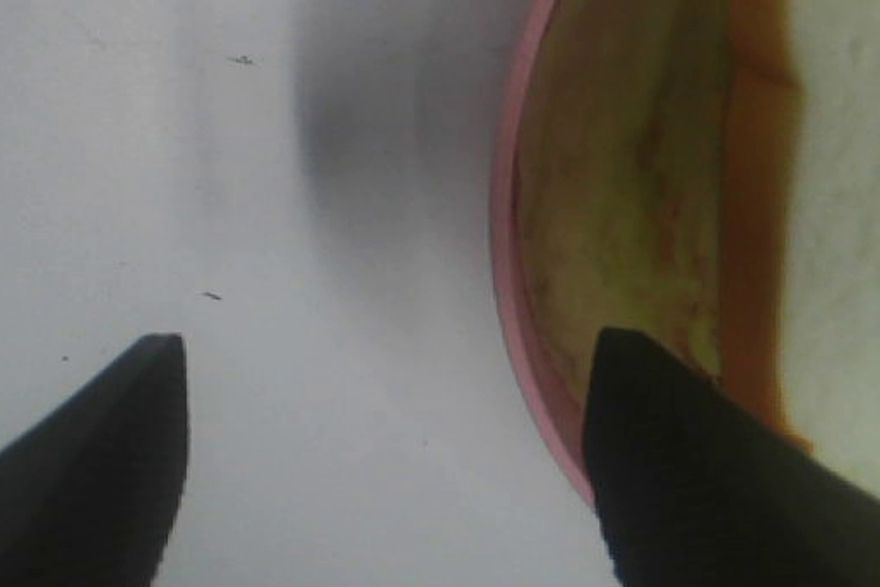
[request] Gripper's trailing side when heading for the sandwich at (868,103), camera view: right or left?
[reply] left
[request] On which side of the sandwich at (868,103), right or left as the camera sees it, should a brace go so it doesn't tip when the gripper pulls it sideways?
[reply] left
